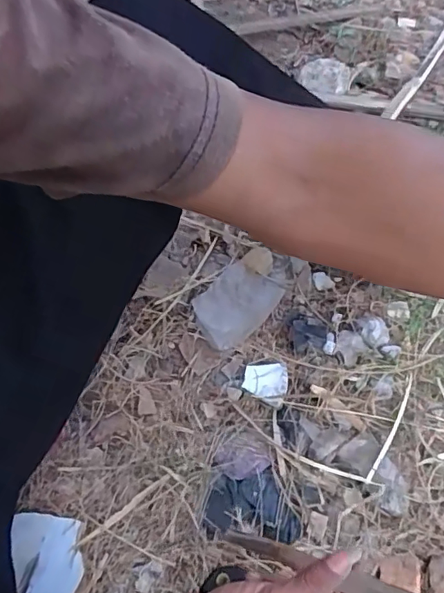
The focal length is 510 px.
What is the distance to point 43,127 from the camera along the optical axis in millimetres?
207

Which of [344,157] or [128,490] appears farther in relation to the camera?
[128,490]

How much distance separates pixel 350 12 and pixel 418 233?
2.859 ft

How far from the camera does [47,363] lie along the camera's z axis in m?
0.440

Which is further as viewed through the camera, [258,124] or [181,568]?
[181,568]

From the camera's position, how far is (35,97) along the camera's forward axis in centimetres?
19.7

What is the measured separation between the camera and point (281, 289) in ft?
2.081

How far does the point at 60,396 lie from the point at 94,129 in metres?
0.298

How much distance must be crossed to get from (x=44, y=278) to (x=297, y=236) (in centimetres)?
25.2

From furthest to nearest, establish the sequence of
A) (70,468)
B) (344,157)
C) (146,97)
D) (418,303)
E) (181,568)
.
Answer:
(418,303) > (70,468) > (181,568) > (344,157) > (146,97)

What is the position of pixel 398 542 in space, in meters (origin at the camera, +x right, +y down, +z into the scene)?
(0.165, 0.231, 0.469)

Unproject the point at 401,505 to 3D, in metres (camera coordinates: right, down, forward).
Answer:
(0.173, 0.201, 0.481)

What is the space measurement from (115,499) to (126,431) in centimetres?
7.5

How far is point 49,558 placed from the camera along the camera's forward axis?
46.2cm

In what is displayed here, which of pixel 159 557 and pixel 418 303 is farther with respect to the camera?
pixel 418 303

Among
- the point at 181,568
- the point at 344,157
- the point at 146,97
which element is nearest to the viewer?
the point at 146,97

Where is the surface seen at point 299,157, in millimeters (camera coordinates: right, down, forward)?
(36, -64, 234)

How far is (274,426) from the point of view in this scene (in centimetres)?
54.2

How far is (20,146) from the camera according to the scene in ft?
0.702

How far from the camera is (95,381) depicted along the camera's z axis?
1.900ft

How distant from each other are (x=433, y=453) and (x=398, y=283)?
0.328 metres

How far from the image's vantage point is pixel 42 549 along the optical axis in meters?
0.467

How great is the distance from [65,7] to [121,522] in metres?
0.436
